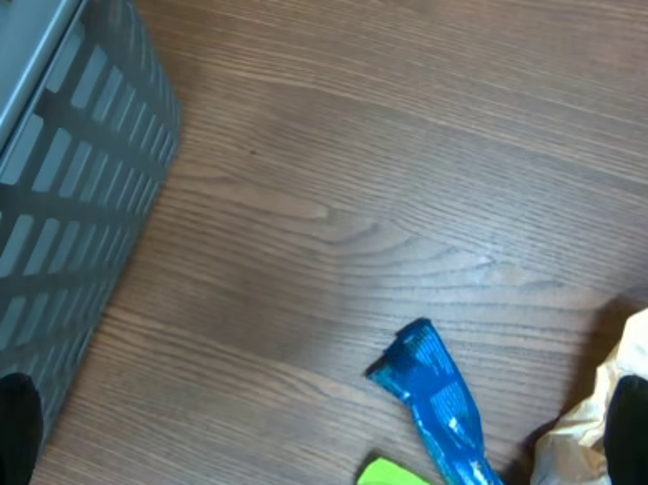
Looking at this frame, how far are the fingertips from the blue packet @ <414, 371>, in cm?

30.1 cm

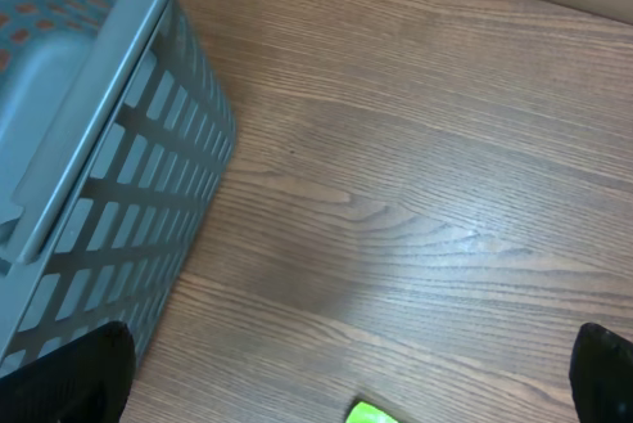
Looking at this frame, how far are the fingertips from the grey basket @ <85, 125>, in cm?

12.5 cm

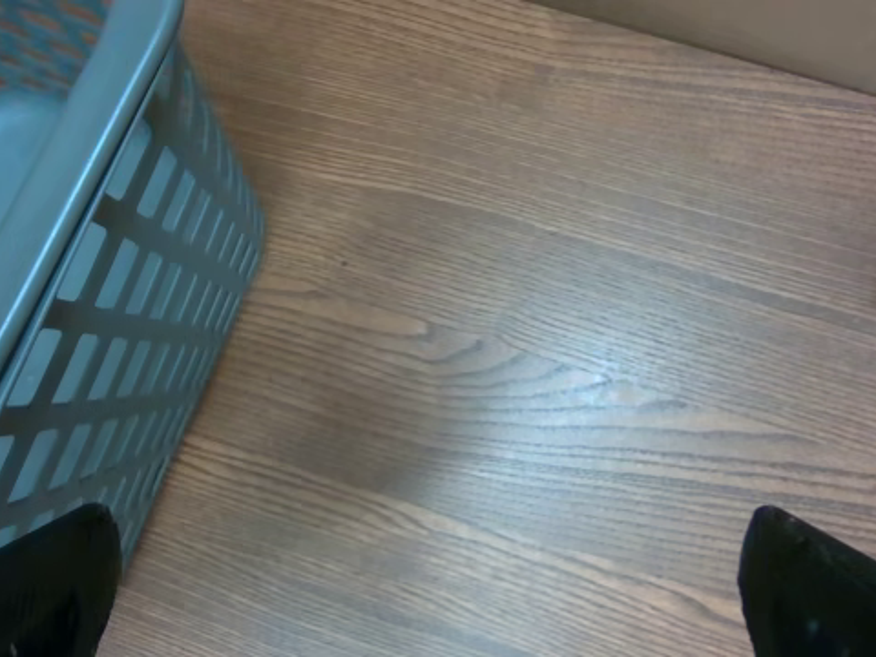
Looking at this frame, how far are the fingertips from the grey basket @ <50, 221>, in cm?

12.5 cm

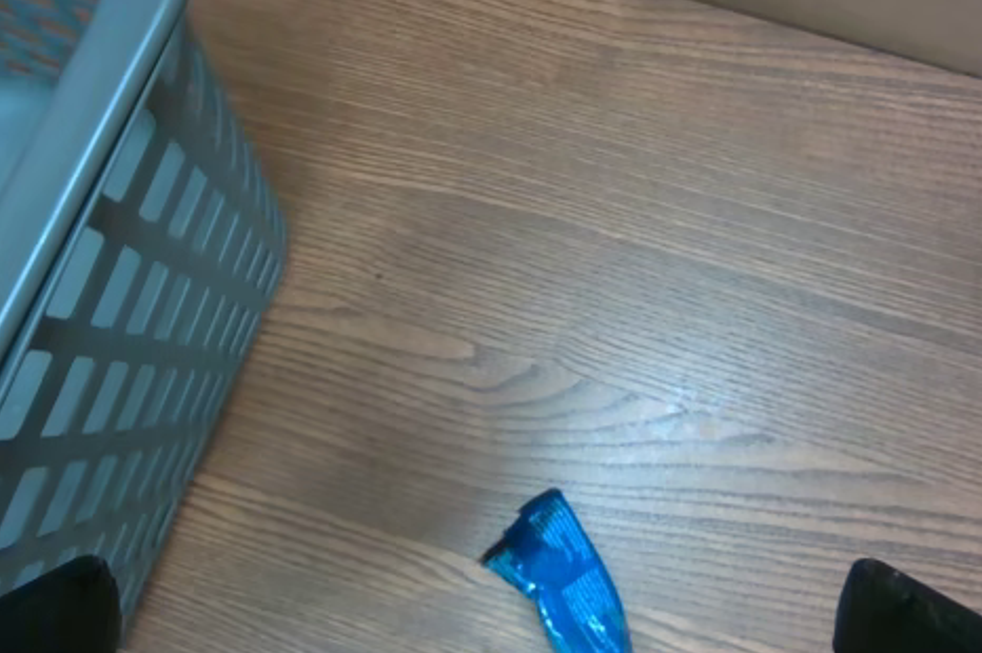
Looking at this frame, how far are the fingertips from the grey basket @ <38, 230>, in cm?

12.5 cm

